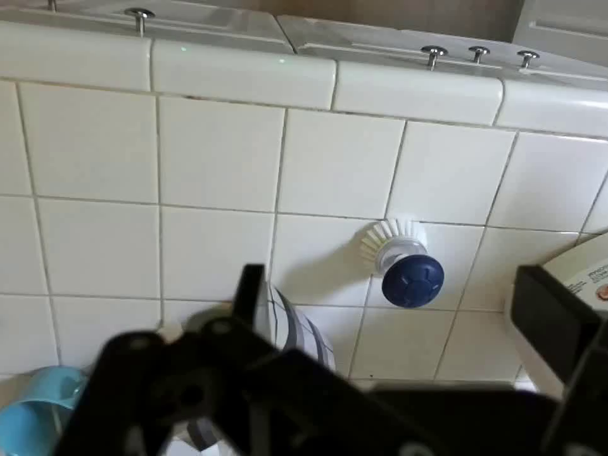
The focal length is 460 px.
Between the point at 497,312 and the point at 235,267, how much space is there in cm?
31.1

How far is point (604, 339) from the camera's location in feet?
0.357

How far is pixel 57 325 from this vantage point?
495mm

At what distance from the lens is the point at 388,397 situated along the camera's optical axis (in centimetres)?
9.2

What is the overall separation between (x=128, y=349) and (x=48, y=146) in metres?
0.367

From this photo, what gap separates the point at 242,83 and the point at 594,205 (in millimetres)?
382

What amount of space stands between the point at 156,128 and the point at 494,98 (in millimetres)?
303

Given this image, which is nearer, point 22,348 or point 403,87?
point 403,87

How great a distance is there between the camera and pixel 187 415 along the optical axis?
115 millimetres

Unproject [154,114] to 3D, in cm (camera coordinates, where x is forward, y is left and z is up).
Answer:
(40.2, 12.9, 9.8)

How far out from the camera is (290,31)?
1.437ft

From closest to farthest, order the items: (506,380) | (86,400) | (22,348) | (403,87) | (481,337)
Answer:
(86,400) → (403,87) → (22,348) → (481,337) → (506,380)

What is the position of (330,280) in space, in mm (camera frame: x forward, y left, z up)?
(502, -29, -57)

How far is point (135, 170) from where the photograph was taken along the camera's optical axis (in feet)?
1.392

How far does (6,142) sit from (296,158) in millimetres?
251

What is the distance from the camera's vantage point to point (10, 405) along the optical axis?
1.542 feet

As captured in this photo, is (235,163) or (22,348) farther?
(22,348)

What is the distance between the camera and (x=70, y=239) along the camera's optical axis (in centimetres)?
45.0

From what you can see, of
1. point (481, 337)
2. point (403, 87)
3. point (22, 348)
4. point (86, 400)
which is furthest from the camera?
point (481, 337)

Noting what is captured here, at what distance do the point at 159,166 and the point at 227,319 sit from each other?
1.102 feet

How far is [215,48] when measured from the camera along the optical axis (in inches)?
15.14

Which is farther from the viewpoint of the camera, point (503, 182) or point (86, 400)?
point (503, 182)

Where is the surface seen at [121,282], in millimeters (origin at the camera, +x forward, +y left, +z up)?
(478, 187, -56)
